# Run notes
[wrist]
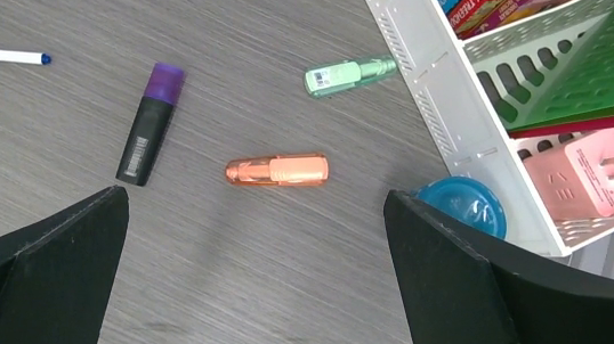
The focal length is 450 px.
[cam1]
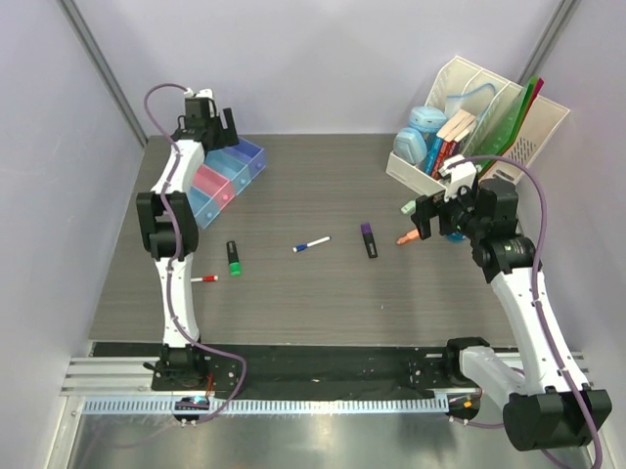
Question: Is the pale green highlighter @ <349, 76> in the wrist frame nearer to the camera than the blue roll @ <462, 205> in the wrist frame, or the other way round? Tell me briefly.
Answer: The blue roll, it seems.

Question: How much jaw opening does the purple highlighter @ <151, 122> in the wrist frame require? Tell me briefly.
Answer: About 28 millimeters, judging by the image.

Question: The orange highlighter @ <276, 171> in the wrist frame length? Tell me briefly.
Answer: I'd guess 85 millimeters.

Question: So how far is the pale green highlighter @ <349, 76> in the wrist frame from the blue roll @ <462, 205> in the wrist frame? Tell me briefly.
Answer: ~145 millimeters

